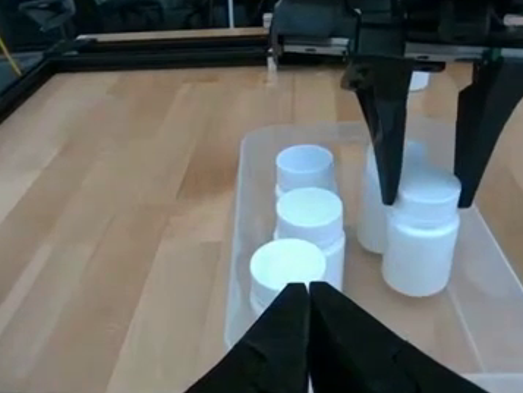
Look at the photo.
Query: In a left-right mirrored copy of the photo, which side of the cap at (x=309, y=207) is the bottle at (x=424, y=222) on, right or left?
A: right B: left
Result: B
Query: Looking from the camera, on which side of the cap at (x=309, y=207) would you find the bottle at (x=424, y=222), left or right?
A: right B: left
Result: A
